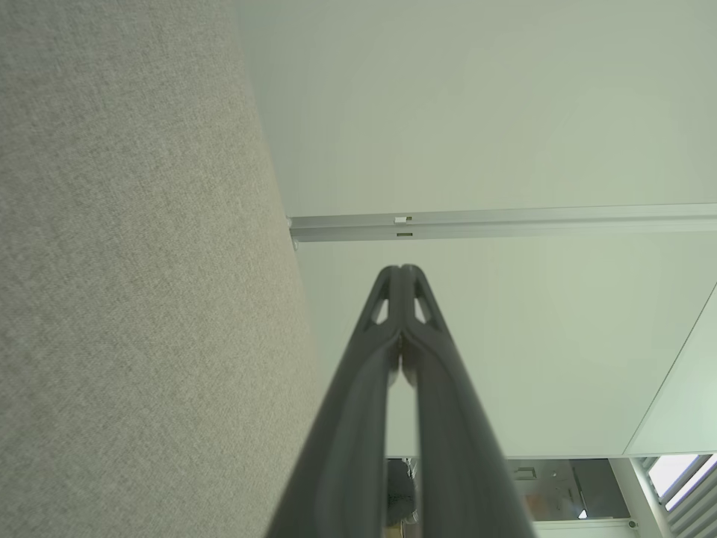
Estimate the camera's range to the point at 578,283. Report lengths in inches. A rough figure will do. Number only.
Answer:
31
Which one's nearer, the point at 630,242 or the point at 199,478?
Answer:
point at 199,478
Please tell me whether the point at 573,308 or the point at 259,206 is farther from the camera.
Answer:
point at 573,308
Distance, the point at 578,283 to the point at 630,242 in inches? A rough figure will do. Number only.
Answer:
5
